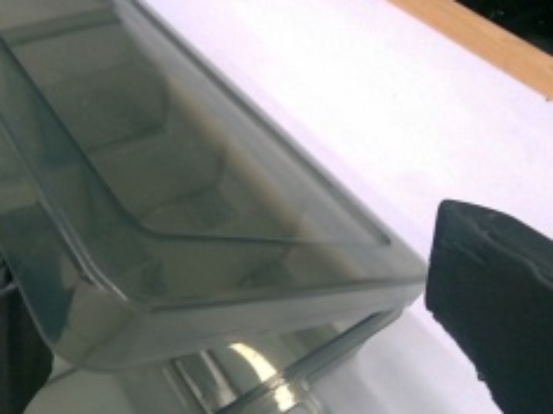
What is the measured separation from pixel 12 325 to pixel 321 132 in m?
0.228

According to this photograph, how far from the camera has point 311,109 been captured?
0.958ft

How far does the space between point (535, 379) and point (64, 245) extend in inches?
2.71

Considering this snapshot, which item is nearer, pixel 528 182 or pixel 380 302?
pixel 380 302

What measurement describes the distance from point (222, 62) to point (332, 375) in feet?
0.648

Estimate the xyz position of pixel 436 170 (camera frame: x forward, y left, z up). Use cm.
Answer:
(27.6, -8.0, 1.9)

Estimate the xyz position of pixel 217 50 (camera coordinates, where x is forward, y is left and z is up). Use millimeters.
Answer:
(317, 37, 98)

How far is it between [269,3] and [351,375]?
27.7 cm

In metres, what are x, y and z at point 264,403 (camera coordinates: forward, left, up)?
(0.134, 0.004, -0.051)

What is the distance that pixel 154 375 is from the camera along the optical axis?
170mm

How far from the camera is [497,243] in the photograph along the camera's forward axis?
3.35 inches

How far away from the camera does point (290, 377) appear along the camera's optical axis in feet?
0.458

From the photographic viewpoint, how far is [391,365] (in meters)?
0.196

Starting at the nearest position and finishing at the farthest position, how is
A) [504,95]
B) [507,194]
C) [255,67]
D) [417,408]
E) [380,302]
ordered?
[380,302] < [417,408] < [507,194] < [255,67] < [504,95]

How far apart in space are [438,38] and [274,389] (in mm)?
312

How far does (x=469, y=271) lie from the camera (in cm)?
9.0

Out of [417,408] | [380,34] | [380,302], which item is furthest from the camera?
[380,34]

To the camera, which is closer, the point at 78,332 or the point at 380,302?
the point at 78,332

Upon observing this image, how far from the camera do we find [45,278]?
0.215 feet

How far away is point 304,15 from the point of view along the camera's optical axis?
14.39 inches

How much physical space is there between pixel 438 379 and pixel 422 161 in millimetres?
121

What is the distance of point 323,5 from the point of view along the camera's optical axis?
38.2 cm
